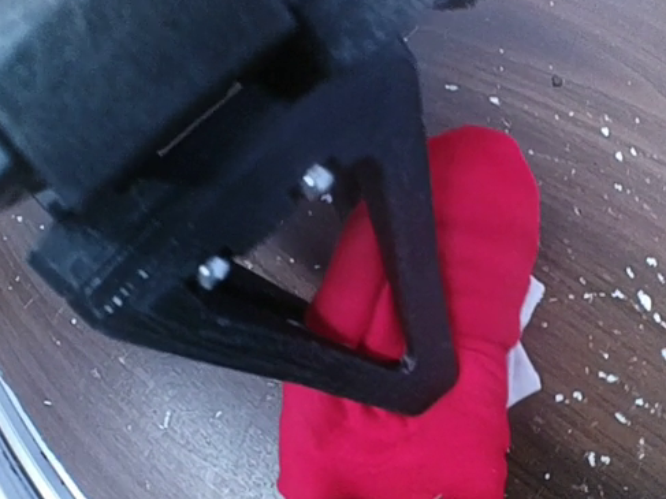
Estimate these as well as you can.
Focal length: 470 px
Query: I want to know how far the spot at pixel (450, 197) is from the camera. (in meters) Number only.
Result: 0.100
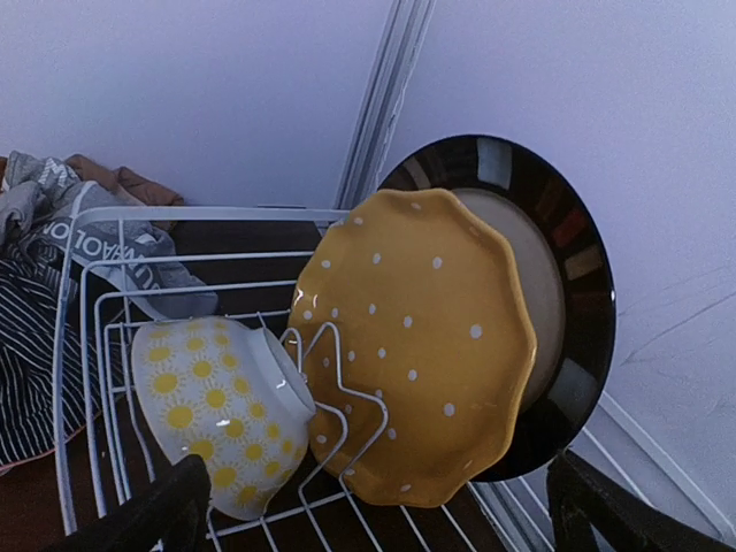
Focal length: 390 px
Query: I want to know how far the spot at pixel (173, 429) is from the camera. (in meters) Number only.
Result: 0.135
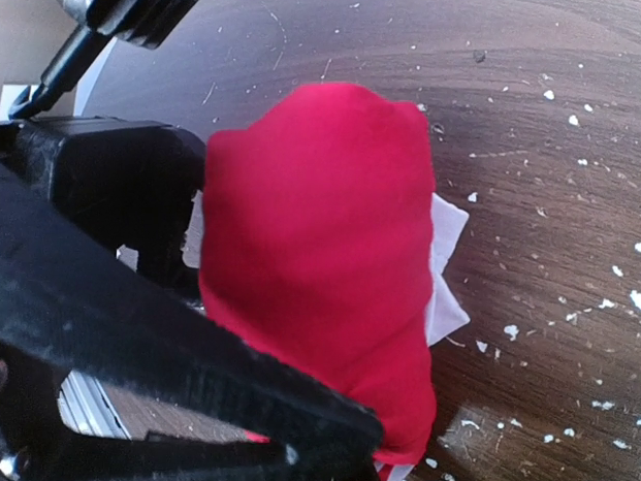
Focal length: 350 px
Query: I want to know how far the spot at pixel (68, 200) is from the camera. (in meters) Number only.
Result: 0.065
